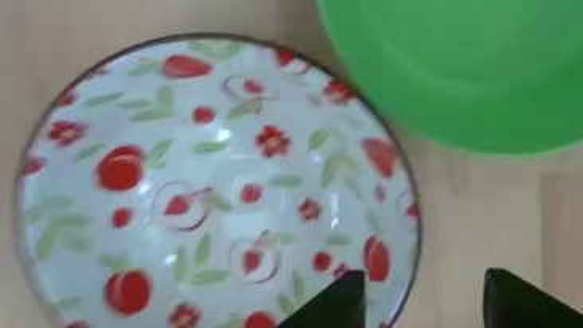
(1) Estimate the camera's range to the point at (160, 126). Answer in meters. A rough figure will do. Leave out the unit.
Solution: 0.17
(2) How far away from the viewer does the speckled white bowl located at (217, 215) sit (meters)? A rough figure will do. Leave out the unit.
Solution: 0.19
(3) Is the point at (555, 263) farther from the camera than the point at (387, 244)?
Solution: Yes
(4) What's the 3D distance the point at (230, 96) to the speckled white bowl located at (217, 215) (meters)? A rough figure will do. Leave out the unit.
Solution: 0.05
